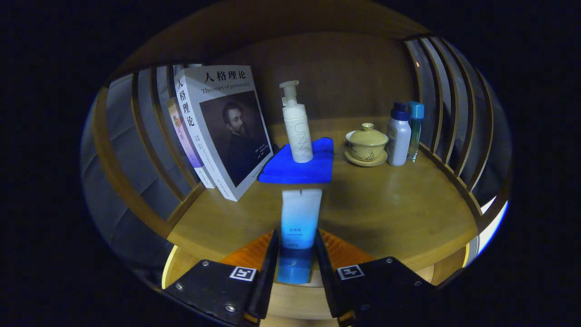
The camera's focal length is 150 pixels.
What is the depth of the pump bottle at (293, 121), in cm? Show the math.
Physical span: about 4.2 cm
Edges: (284, 124), (307, 119)
Apparent span = sqrt((307 - 284)^2 + (124 - 119)^2) = 24 px
Depth = focal length * physical span / apparent span = 150 * 4.2 / 24 = 26.2 cm
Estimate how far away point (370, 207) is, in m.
0.18
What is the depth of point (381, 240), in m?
0.14
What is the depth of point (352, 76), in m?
0.25
